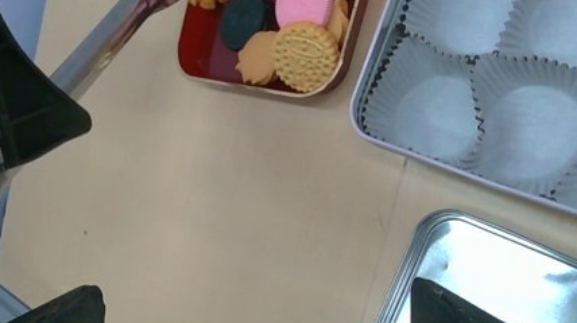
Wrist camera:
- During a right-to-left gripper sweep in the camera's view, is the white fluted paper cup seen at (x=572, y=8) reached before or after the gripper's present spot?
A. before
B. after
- A.
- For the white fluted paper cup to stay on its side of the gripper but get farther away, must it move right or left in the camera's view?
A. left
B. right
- B.
